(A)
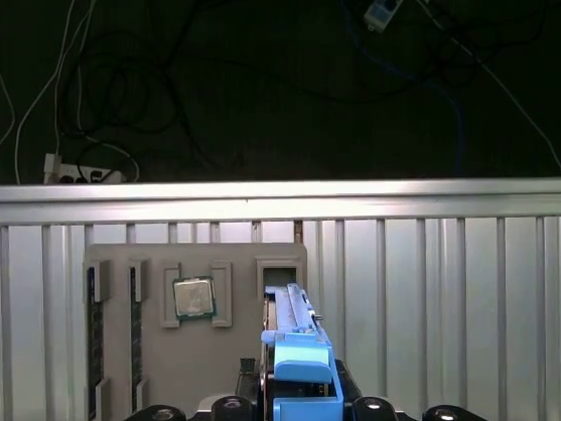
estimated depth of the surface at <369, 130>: 1.2 metres
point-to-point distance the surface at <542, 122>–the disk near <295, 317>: 1.4 metres
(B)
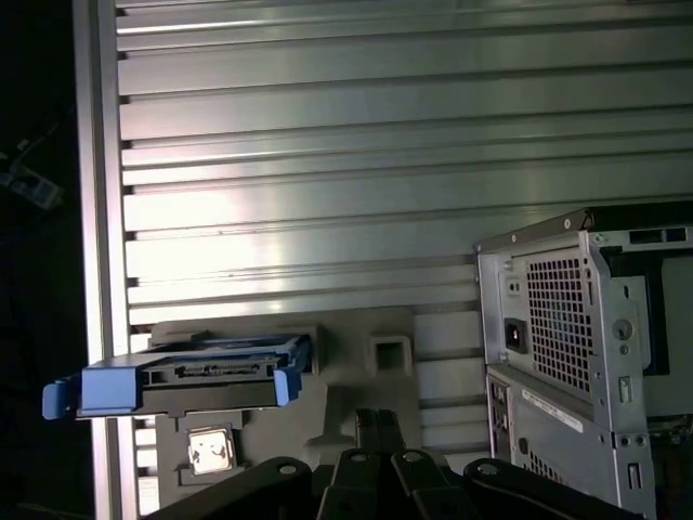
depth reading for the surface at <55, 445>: 1.2 metres
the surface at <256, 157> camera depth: 0.4 metres
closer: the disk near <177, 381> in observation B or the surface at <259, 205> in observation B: the disk near <177, 381> in observation B
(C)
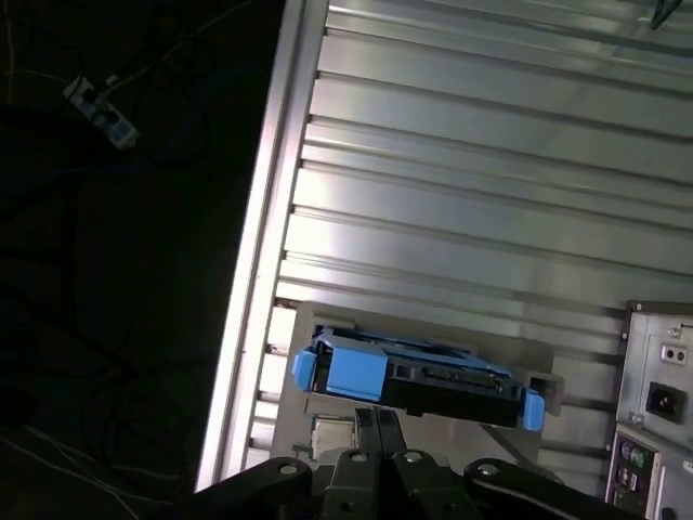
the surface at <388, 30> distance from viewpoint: 0.4 metres
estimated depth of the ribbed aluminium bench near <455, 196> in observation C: 0.4 metres
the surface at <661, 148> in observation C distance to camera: 0.4 metres
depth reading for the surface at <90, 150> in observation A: 1.2 metres
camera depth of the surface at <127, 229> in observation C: 1.2 metres
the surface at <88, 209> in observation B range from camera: 0.4 metres
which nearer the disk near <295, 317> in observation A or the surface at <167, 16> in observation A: the disk near <295, 317> in observation A
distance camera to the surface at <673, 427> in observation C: 0.3 metres
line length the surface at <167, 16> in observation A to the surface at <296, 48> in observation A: 0.4 metres
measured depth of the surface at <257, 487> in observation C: 0.1 metres
